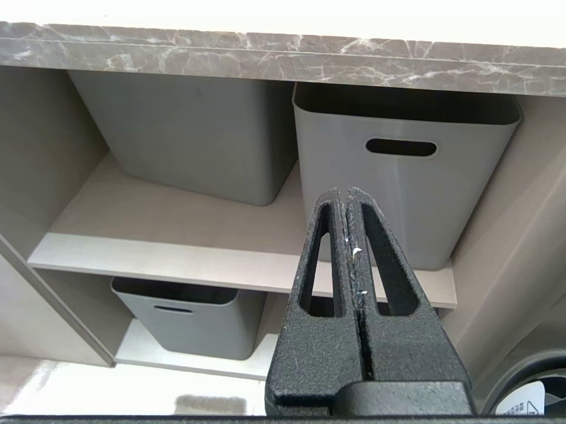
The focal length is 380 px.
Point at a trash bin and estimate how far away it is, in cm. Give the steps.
Pixel: (407, 143)
Edges: (300, 171), (486, 183)
Size in pixels = sqrt((486 - 300)^2 + (183 - 171)^2) = 186 px
Real size ≈ 23.4 cm
Depth = focal length * real size / size in pixels = 380 * 23.4 / 186 = 47.8 cm
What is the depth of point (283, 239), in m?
0.69
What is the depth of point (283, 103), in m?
0.63
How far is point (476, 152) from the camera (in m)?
0.44
